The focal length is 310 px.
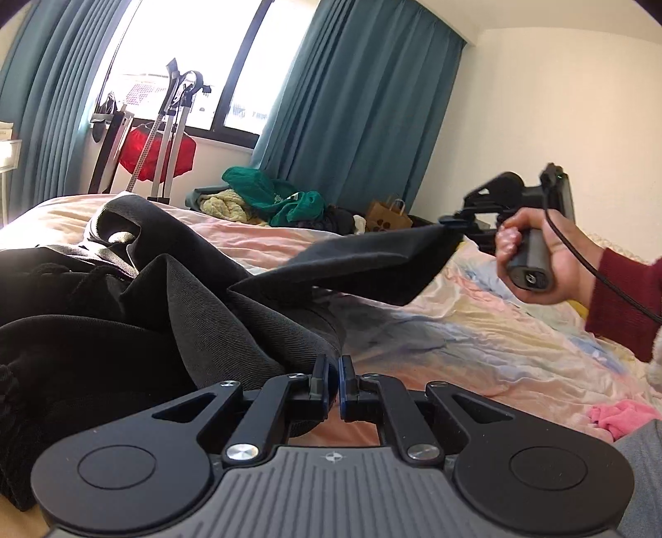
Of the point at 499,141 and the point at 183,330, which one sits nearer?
the point at 183,330

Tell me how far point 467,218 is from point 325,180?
5.674 ft

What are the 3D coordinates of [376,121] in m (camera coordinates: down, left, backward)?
(-1.191, -0.297, -1.967)

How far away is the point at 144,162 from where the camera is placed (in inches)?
43.52

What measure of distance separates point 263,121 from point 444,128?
1413 millimetres

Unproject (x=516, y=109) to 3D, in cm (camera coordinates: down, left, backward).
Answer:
(-122.7, -124.3, -158.7)

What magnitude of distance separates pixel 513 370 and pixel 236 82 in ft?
6.752

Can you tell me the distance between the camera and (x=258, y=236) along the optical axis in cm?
69.3

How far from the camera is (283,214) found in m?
1.581

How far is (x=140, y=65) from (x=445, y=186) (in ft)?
7.632

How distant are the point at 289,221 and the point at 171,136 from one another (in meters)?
0.744

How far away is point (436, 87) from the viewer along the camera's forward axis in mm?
2006

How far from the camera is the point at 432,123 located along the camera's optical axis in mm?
2160

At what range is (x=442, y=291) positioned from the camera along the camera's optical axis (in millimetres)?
843

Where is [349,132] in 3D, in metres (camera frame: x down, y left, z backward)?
(-1.052, -0.104, -1.903)

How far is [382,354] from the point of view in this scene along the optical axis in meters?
0.404

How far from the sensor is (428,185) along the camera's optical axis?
2.308 meters

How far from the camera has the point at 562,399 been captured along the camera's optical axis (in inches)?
16.67

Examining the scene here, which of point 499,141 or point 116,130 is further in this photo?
point 499,141

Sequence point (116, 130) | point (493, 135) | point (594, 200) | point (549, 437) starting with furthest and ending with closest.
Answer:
point (493, 135) → point (594, 200) → point (116, 130) → point (549, 437)

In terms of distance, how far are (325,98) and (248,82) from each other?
515 millimetres

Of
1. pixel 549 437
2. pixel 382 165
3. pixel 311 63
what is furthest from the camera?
pixel 382 165
